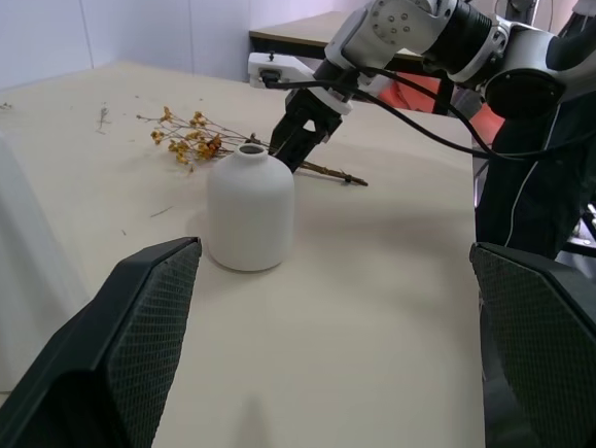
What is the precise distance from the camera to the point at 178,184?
0.451m

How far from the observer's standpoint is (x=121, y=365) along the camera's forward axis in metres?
0.062

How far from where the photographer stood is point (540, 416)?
0.072 metres

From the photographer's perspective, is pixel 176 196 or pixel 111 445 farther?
pixel 176 196

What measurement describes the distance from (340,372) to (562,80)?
30.7 centimetres

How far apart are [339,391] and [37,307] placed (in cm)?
17.9

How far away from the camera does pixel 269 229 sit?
1.039 ft

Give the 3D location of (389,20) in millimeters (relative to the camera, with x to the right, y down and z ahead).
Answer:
(79, -177, 350)

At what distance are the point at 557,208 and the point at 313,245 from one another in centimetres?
80.3

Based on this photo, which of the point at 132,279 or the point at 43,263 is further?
the point at 43,263

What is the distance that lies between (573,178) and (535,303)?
3.294 feet

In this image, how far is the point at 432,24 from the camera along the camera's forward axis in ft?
1.127

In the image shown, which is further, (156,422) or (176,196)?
(176,196)

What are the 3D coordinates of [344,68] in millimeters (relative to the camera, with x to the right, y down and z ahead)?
(45, -152, 396)

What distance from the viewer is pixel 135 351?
0.066 meters

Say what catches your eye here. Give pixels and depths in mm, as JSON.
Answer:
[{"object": "squat vase", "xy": [248, 208], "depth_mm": 308}]

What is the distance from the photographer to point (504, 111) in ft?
1.235

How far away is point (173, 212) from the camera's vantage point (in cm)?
40.4
